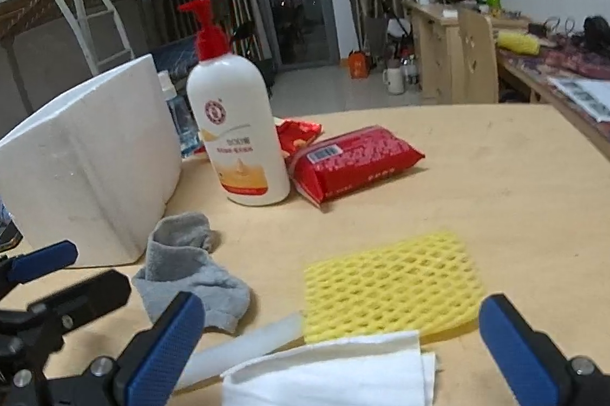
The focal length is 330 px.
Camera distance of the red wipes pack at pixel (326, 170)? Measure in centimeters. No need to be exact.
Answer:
Its depth is about 29 centimeters.
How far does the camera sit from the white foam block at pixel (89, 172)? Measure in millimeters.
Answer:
It's roughly 211 millimeters from the lens.
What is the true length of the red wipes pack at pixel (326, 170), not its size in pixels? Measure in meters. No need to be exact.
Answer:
0.11 meters.
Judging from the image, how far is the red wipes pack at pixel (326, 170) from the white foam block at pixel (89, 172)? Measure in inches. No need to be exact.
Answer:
~8 inches
